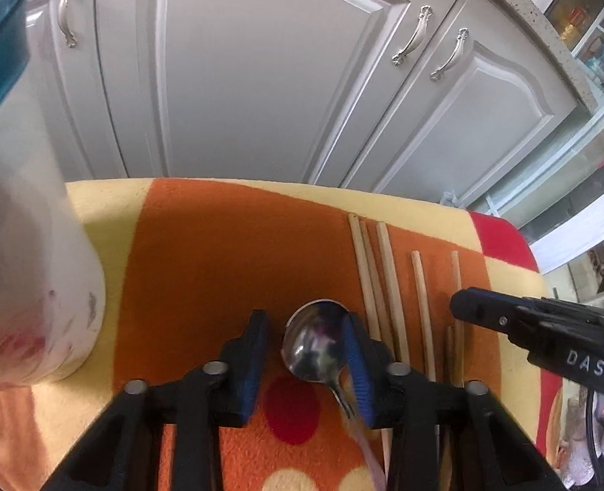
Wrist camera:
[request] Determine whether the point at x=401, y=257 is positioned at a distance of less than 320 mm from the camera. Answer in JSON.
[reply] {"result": true}
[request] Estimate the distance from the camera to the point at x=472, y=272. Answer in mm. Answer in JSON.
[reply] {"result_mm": 186}
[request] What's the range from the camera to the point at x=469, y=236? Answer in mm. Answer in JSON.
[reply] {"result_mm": 204}
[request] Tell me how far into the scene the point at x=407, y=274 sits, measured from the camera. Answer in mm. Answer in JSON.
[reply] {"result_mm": 165}
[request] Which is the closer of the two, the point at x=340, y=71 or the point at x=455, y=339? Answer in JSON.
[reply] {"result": "point at x=455, y=339"}
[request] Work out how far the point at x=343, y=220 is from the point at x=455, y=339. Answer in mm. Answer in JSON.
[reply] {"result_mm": 113}
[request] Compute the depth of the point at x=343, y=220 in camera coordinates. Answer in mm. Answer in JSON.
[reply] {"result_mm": 170}
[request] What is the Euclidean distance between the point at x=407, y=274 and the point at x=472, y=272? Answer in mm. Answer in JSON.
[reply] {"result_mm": 72}
